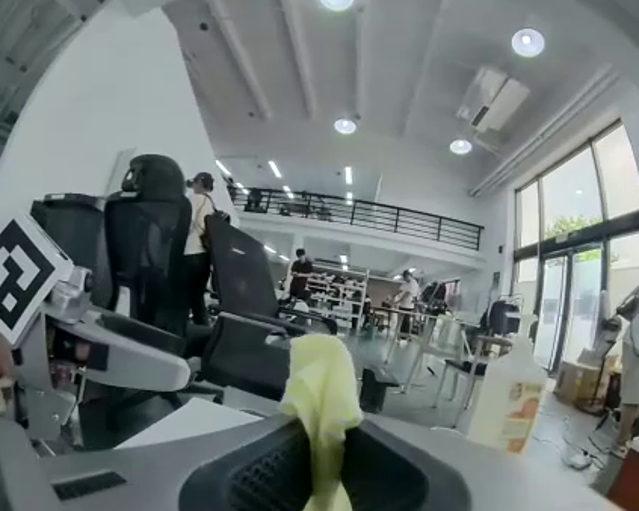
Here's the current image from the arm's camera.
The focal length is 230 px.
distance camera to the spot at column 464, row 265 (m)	5.58
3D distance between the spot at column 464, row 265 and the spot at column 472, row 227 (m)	1.12
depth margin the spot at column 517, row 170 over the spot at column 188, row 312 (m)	3.46
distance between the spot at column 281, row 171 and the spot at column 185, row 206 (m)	6.02
